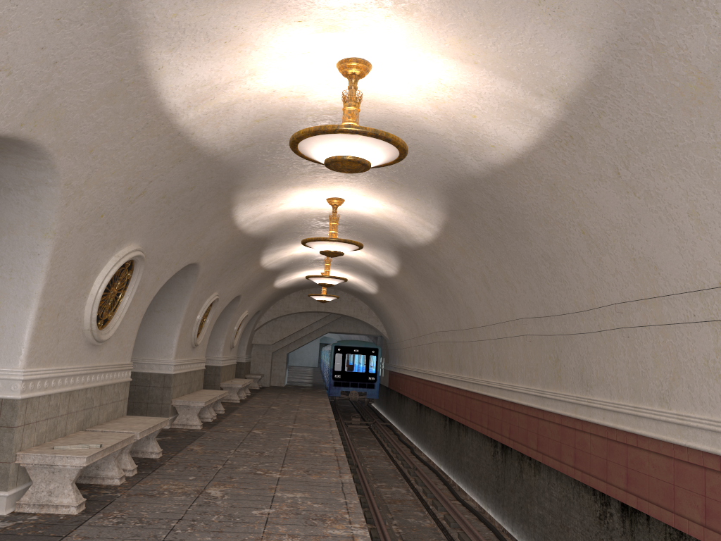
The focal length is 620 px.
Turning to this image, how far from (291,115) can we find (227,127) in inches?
26.8

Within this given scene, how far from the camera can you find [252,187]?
859 cm

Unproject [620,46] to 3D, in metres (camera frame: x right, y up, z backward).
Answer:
(1.63, 1.40, -3.91)

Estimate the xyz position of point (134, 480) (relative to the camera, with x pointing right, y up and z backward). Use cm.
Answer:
(-252, -234, -697)

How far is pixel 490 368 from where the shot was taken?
1067 cm

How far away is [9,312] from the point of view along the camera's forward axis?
18.1 feet

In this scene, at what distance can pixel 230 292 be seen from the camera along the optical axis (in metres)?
14.7

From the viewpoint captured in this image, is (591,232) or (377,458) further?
(377,458)

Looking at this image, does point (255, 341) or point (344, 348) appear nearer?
point (255, 341)

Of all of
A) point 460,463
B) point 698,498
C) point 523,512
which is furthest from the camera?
point 460,463

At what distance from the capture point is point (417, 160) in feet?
24.6

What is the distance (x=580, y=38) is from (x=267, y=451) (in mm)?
7390

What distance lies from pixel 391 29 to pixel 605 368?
404 centimetres

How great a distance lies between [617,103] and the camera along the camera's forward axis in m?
4.38

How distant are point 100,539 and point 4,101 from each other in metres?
3.28

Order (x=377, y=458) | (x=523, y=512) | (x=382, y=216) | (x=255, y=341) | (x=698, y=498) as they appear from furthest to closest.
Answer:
(x=255, y=341), (x=377, y=458), (x=382, y=216), (x=523, y=512), (x=698, y=498)

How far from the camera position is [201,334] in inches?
530

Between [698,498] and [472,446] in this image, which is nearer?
[698,498]

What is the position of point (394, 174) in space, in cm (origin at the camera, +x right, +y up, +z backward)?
(45, 128, -830)

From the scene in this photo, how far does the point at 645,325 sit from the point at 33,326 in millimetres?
5465

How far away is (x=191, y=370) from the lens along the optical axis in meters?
13.0

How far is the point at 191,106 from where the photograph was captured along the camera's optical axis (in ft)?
18.0

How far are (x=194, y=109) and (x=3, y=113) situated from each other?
6.29ft
